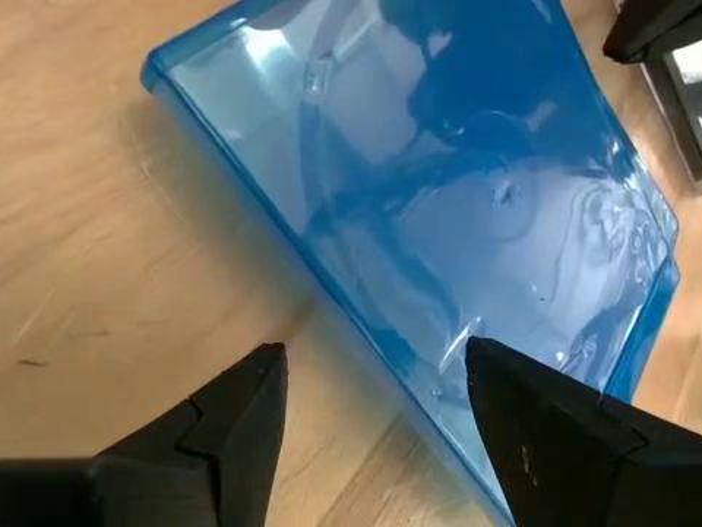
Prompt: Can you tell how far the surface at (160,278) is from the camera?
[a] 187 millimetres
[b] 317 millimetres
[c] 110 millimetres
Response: c

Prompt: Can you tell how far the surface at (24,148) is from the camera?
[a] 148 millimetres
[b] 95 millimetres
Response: b

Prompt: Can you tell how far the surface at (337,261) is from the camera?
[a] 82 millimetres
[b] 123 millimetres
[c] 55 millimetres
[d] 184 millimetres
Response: b

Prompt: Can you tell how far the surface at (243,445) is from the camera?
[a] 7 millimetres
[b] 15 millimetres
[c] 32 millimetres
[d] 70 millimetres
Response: d

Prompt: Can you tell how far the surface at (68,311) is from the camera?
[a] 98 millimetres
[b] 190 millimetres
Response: a

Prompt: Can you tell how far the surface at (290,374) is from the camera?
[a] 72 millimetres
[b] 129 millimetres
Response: b

